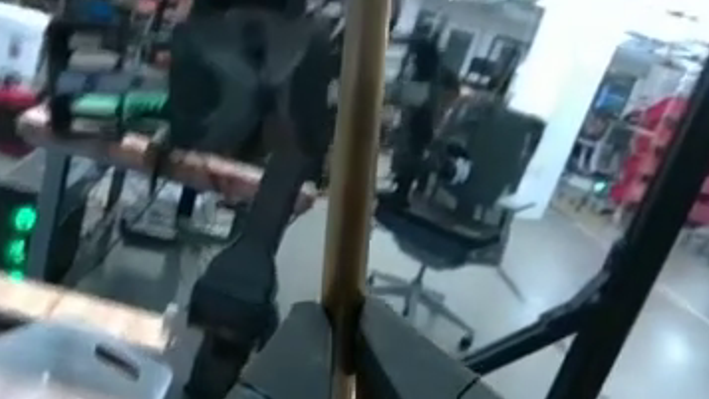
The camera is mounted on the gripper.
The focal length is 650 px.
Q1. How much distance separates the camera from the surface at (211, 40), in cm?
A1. 26.9

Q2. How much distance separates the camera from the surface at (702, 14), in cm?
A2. 481.5

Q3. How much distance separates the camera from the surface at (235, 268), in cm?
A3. 62.3

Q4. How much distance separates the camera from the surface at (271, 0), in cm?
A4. 31.7

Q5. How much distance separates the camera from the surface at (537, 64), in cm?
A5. 498.9

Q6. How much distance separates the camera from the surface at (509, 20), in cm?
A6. 498.2

